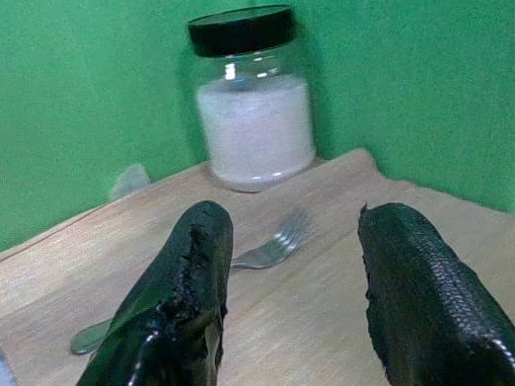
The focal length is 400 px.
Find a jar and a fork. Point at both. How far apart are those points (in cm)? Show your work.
Jar: at (248, 73), depth ≈ 34.6 cm
Fork: at (290, 236), depth ≈ 31.5 cm
Offset across the image ≈ 14.2 cm
Depth offset = 34.6 - 31.5 = 3.1 cm
Total distance = √(offset across the image² + depth offset²) = √(14.2² + 3.1²) = 14.5 cm
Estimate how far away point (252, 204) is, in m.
0.35
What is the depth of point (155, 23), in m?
0.38
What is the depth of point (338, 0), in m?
0.35
